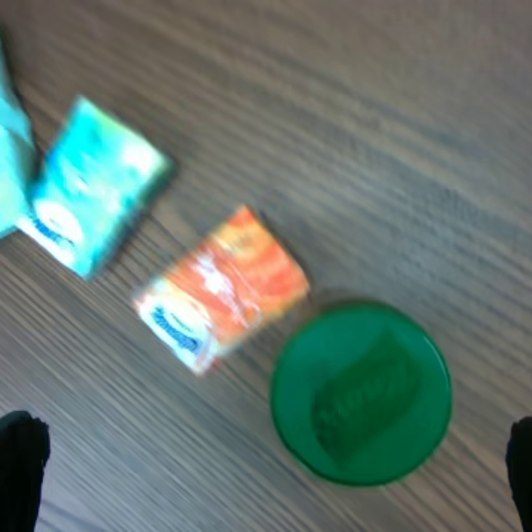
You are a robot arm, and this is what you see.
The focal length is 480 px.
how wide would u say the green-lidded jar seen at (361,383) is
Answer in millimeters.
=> about 64 mm
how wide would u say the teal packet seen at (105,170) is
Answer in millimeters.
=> about 52 mm
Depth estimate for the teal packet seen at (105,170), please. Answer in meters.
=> about 0.229 m
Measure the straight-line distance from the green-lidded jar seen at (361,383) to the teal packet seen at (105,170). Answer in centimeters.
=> about 15.4 cm
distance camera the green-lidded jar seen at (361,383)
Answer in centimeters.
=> about 16.9 cm
